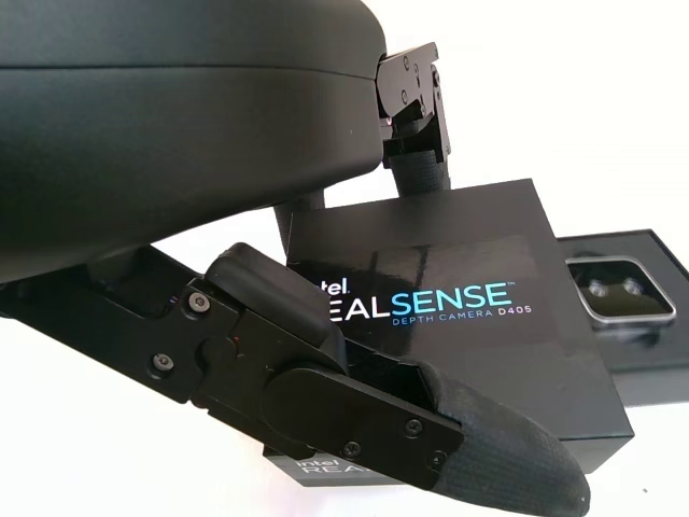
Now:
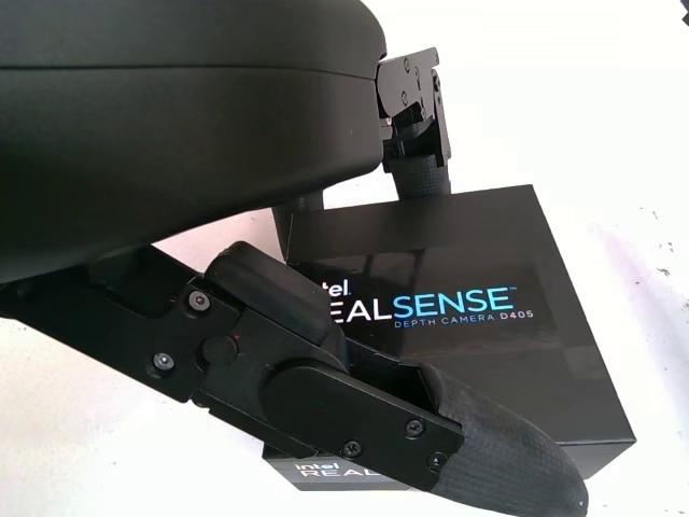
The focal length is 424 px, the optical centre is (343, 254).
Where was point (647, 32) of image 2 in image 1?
[671, 61]
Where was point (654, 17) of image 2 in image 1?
[672, 51]
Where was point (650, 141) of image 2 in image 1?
out of view
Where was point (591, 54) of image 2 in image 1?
[633, 84]
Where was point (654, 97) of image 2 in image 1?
out of view
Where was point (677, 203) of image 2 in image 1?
out of view
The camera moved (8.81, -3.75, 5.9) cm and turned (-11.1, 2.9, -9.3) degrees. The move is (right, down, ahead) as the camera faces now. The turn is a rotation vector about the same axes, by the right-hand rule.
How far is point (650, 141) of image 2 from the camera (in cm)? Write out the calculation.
In image 1: out of view, so can't triangulate
Depth by eye ≈ 24.2 cm
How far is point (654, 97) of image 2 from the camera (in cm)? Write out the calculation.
In image 1: out of view, so can't triangulate
Depth by eye ≈ 25.6 cm
